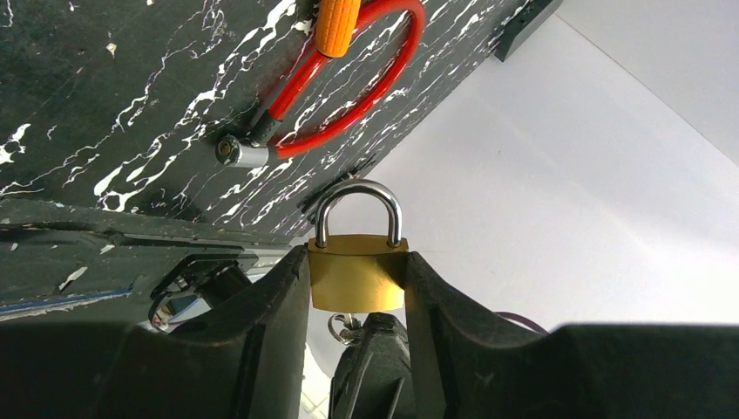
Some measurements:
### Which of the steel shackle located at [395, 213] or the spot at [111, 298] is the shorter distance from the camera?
the steel shackle located at [395, 213]

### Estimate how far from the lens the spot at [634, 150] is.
73.7 centimetres

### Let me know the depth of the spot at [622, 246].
71.9 centimetres

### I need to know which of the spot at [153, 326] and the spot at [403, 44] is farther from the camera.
the spot at [153, 326]

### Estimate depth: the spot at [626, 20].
67.3 centimetres

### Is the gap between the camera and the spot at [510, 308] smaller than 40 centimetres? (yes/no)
no

